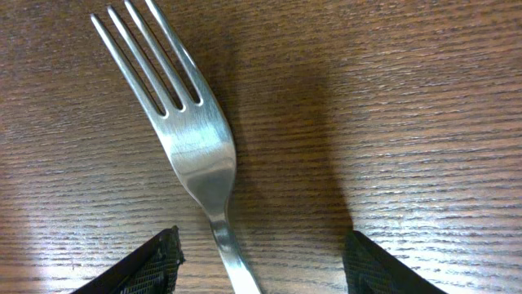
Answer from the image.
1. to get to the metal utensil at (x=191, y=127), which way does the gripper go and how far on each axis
left 24 mm, up 38 mm, forward 17 mm
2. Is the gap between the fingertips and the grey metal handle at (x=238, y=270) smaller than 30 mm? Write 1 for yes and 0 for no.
1
